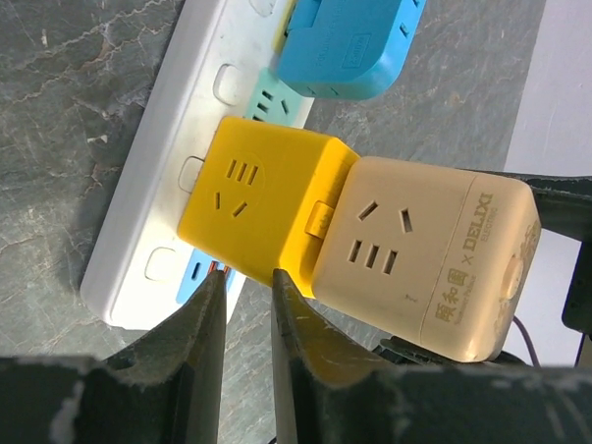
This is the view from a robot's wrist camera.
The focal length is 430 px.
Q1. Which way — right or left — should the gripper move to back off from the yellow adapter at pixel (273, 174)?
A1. Left

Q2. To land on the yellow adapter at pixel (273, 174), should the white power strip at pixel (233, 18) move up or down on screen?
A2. Down

